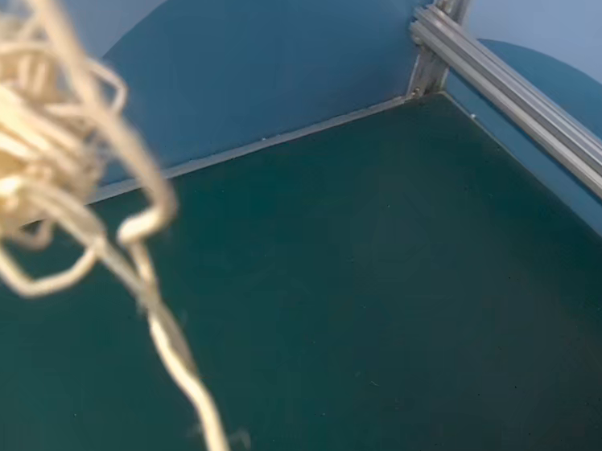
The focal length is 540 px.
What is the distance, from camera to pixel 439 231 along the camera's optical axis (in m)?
0.629

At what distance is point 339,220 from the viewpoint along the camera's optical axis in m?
0.622

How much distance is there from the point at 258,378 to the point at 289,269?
12.3 cm

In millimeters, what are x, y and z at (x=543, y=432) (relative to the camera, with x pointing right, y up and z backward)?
(207, -167, -487)

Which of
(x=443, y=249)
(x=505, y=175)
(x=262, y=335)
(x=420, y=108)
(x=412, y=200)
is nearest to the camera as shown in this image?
(x=262, y=335)

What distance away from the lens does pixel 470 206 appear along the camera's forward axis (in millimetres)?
665

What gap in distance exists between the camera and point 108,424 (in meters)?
0.433

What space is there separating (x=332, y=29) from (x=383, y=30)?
8.7cm

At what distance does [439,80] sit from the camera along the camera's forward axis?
80.9 cm

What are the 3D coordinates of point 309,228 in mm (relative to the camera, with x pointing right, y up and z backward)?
(7, -3, -609)

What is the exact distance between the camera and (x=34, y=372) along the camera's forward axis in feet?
1.485

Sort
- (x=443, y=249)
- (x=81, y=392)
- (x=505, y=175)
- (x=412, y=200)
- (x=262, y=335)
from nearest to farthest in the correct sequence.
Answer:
(x=81, y=392), (x=262, y=335), (x=443, y=249), (x=412, y=200), (x=505, y=175)

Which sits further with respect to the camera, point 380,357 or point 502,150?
point 502,150

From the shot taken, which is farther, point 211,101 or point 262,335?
point 211,101

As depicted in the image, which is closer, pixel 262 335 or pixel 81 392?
pixel 81 392

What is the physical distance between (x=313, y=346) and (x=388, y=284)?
11.0 centimetres

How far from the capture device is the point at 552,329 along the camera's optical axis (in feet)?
1.842

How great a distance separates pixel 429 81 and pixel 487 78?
0.120m

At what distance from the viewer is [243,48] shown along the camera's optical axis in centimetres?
63.9

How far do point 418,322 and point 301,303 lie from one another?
0.116m

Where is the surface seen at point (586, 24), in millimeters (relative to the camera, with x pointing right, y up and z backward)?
(305, 202, -623)

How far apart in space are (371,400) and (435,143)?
1.209ft

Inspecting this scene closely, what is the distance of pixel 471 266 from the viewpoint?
60.1 centimetres
